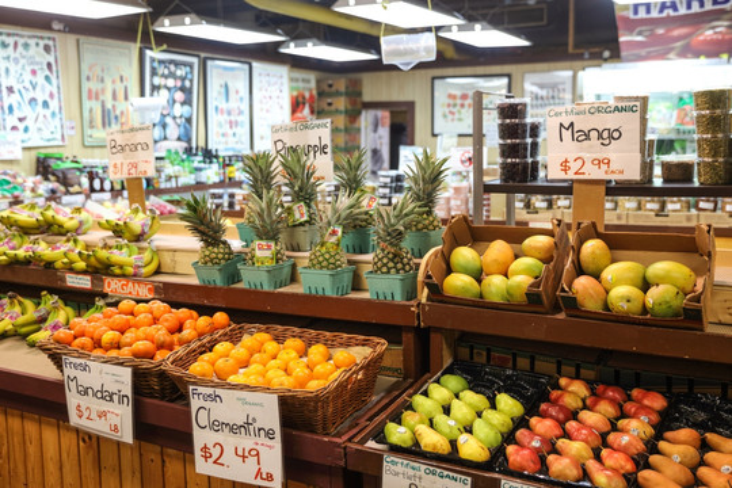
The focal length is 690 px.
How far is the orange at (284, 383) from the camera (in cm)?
215.2
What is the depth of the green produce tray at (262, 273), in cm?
274.4
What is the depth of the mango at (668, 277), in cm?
202.1
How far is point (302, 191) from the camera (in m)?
2.953
